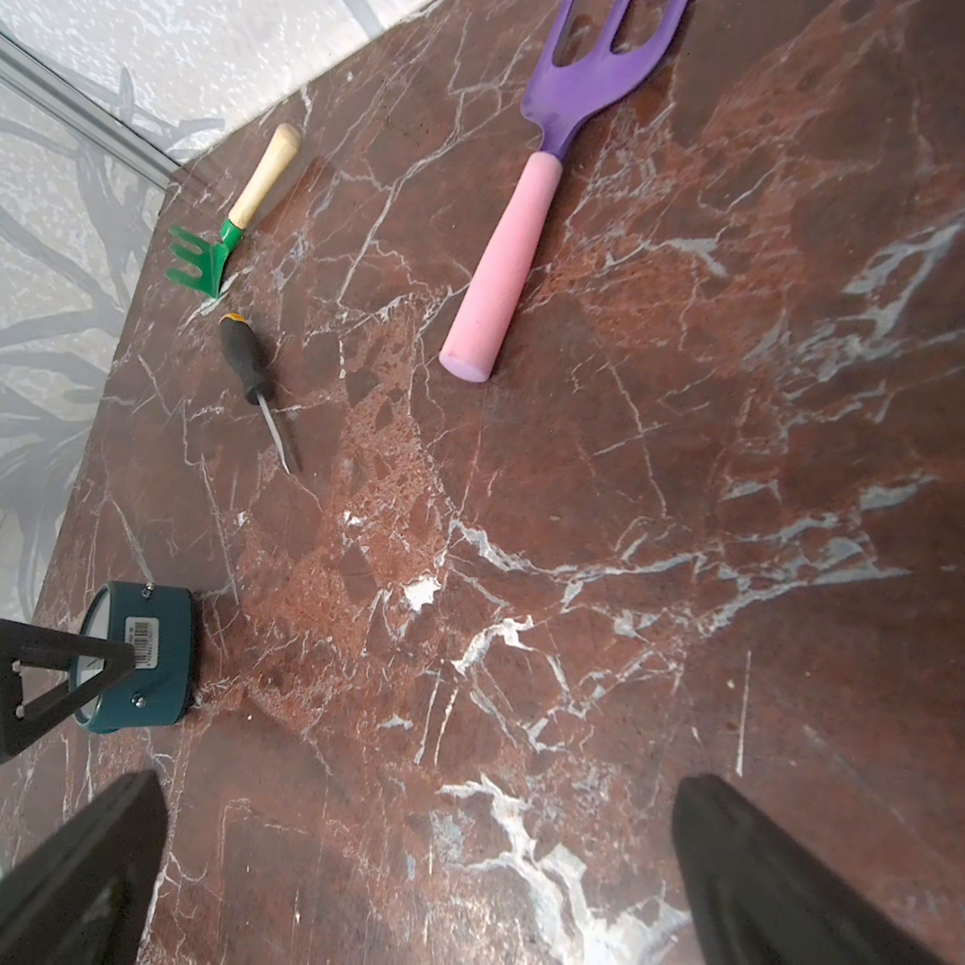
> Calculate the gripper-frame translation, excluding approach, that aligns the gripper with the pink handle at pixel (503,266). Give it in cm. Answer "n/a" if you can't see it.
3.9 cm to the right / 6.1 cm up
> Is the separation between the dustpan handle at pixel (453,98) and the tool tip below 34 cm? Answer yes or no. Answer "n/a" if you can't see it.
n/a
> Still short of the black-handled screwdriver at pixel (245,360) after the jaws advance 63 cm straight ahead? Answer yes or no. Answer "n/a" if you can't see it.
No
